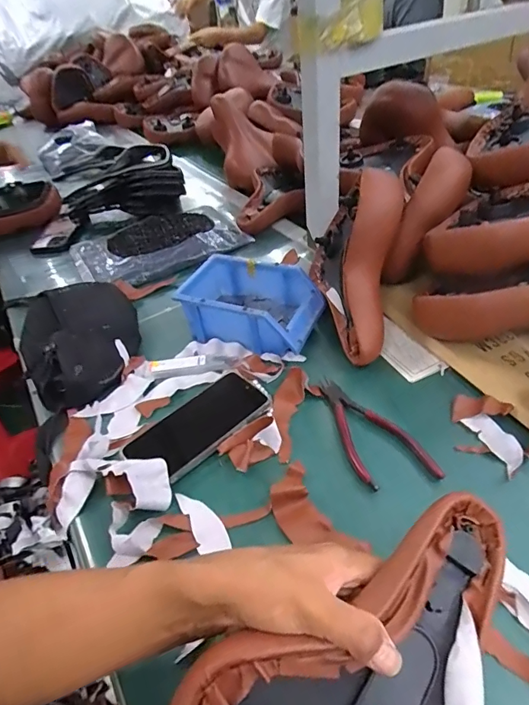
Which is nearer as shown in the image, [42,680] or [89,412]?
[42,680]

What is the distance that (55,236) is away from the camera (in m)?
0.962

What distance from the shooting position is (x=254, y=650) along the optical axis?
0.776 feet

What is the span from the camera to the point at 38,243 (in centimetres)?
95.6

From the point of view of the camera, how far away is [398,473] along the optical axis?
0.448m

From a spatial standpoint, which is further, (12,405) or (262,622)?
(12,405)

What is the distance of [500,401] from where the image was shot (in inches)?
19.14

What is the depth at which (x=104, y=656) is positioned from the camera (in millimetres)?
272

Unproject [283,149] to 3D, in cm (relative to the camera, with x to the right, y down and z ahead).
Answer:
(4.0, -42.6, 93.7)

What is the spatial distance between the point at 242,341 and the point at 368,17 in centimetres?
47.4

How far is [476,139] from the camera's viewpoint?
69.1 centimetres

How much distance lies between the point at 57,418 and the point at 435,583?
452 millimetres

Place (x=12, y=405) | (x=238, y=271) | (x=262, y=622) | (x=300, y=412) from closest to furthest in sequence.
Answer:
(x=262, y=622), (x=300, y=412), (x=238, y=271), (x=12, y=405)

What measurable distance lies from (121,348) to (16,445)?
92.3 cm

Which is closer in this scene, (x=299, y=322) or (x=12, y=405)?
(x=299, y=322)

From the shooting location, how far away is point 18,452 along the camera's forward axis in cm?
131.5

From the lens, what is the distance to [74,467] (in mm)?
469

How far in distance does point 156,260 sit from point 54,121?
1.596 m

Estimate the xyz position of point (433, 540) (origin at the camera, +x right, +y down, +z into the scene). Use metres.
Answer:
(0.103, 0.114, 0.274)

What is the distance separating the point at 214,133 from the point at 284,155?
417mm

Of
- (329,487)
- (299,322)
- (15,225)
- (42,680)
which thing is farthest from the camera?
(15,225)

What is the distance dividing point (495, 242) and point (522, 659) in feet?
1.309

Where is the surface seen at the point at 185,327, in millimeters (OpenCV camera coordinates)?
(-115, -37, 656)
